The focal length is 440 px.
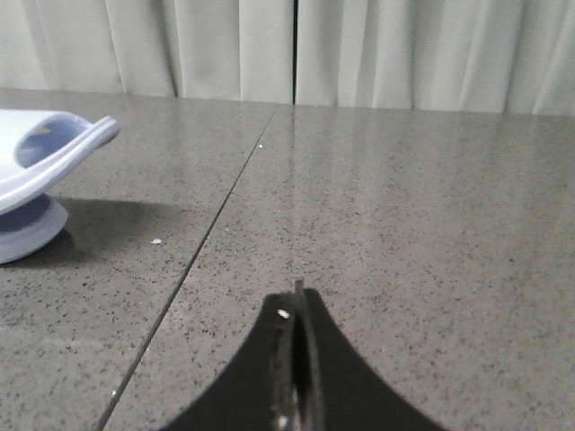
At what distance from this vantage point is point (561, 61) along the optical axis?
0.64m

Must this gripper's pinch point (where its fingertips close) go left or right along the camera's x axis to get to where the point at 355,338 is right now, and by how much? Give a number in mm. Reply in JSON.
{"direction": "right", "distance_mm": 39}

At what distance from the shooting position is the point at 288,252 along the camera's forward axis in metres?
0.34

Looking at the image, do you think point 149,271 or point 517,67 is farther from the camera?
point 517,67

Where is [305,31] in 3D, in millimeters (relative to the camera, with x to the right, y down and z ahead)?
(32, -259, 665)

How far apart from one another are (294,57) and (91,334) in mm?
548

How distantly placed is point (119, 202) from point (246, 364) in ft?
1.19

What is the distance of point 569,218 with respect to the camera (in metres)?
0.39

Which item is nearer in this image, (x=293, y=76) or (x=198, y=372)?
(x=198, y=372)

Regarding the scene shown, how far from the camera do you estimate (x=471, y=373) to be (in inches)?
9.52

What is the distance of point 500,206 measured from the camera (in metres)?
0.41

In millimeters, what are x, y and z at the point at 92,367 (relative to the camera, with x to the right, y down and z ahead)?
(-105, 89, 243)

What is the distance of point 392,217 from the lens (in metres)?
0.39

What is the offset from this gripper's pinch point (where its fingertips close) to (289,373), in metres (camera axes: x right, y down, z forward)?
(-0.002, 0.001, -0.029)

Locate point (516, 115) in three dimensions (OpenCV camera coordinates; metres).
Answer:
(0.351, -0.136, 0.677)

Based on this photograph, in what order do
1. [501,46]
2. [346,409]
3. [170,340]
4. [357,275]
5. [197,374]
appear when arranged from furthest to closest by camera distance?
[501,46] → [357,275] → [170,340] → [197,374] → [346,409]

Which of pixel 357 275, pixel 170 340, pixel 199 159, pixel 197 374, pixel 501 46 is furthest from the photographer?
pixel 501 46

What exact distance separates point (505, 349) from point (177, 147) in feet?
1.35

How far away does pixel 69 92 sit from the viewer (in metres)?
0.77

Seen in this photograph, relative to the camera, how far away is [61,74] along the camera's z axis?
75.7 centimetres

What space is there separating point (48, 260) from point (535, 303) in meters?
0.34

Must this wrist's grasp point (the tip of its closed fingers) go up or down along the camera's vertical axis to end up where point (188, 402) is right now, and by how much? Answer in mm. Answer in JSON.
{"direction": "down", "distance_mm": 67}

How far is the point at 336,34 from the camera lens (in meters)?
0.67

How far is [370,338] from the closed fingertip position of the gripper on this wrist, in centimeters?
16.2

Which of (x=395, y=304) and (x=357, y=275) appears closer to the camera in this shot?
(x=395, y=304)

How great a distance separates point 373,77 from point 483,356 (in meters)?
0.53

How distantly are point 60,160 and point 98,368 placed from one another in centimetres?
13.5
